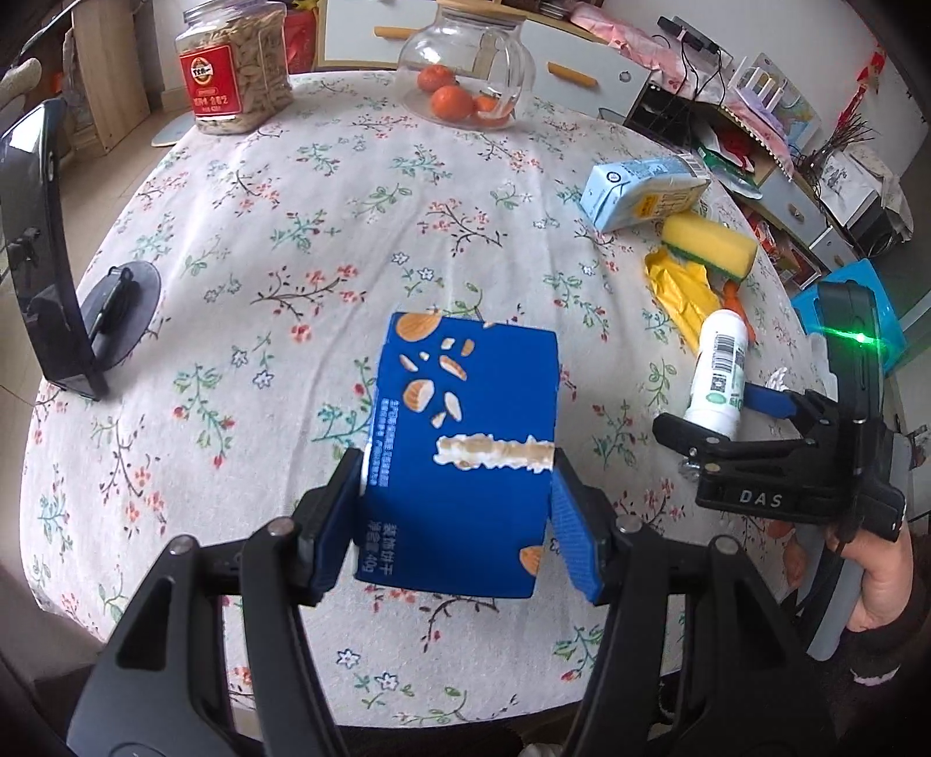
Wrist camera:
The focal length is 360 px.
Query: Should a planner that only sees the right half of the picture be able to grasp the yellow wrapper?
Result: Yes
Query: If the robot turned its wrist camera as little as possible so that the yellow wrapper ended up dead centre, would it turn left or right?
Result: Right
